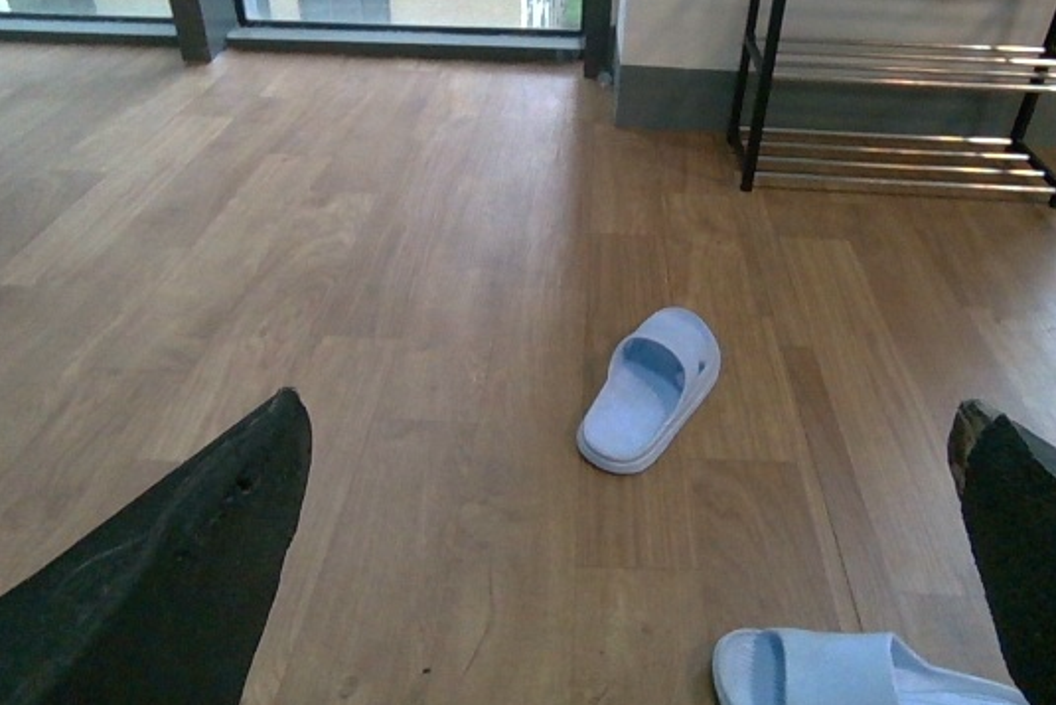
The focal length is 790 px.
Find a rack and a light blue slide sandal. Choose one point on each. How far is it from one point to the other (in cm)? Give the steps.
Rack: pixel (786, 156), depth ≈ 130.1 cm
Light blue slide sandal: pixel (664, 368), depth ≈ 78.7 cm
Difference in the image plane ≈ 38.8 cm
Depth difference = 130.1 - 78.7 = 51.4 cm
Distance = √(difference in the image plane² + depth difference²) = √(38.8² + 51.4²) = 64.4 cm
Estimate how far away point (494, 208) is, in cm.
115.1
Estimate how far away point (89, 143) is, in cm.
133.0
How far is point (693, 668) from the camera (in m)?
0.579
